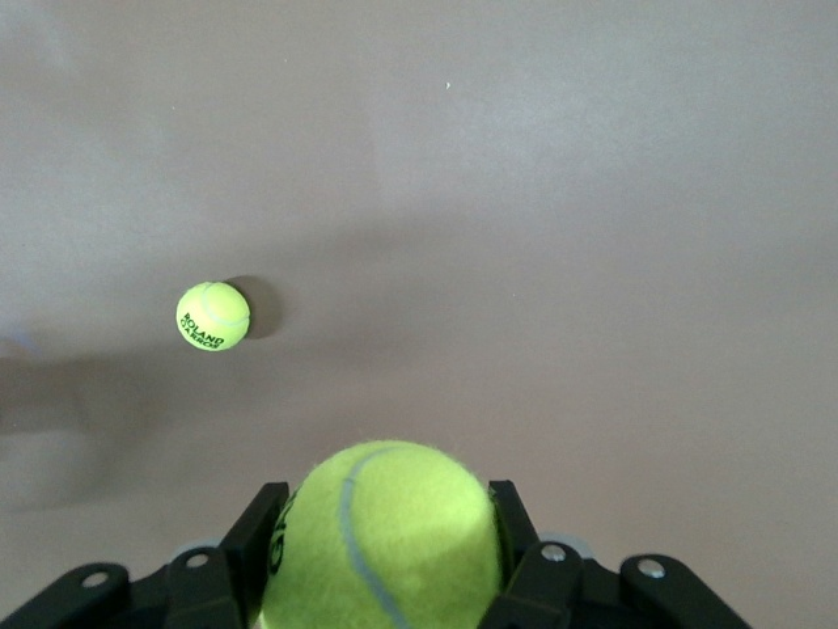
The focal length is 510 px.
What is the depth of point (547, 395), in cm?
54.1
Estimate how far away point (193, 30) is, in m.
0.462
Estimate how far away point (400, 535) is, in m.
0.104
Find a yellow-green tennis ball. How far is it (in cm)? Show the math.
Pixel: (214, 313)
Edges: (177, 316), (249, 316)
Span in the image = 249 − 177 = 72 px
True span ≈ 6.5 cm
Depth = focal length × true span / span in the image = 510 × 6.5 / 72 = 46.0 cm
